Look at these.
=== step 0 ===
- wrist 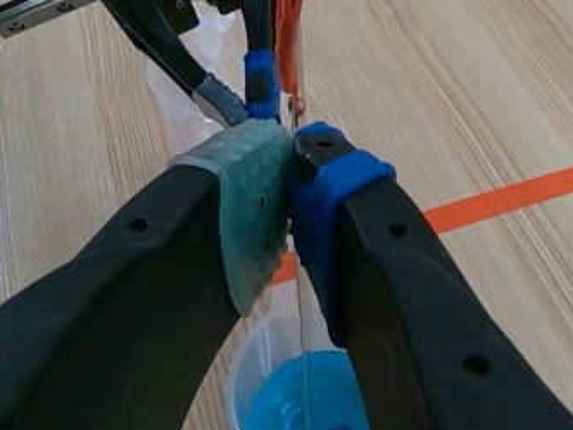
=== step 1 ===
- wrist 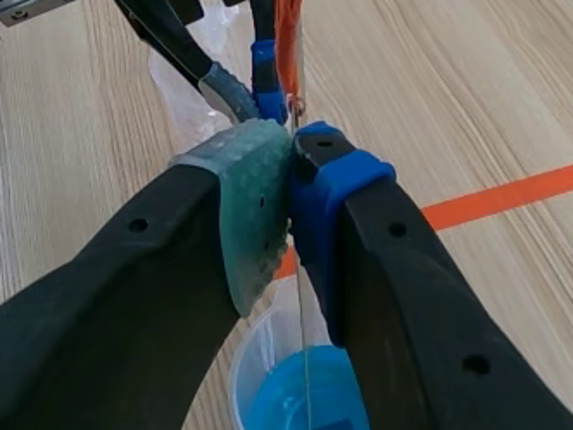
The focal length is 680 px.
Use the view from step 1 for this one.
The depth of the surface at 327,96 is 52.0 cm.
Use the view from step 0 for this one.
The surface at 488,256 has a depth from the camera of 44.5 cm.
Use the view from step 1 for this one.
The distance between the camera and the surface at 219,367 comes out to 40.8 cm.
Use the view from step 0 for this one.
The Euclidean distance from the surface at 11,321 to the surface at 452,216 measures 41.3 cm.
